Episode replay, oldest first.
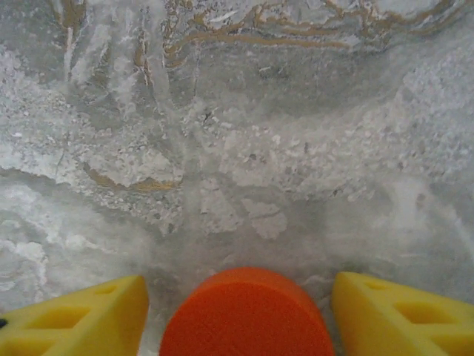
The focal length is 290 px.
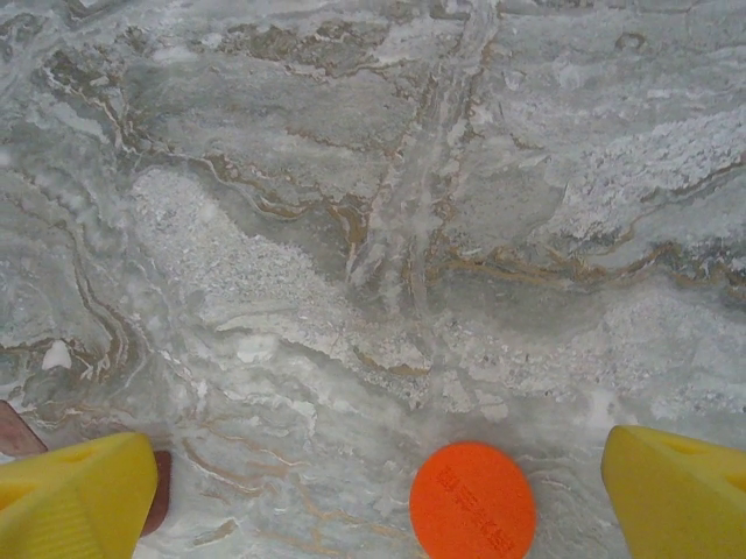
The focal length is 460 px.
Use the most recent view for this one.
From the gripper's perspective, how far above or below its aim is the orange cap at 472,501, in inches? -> Down: 3.6 inches.
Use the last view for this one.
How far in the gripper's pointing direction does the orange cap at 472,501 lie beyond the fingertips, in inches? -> Around 2.4 inches.
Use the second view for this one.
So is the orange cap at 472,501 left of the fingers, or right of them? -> Right.
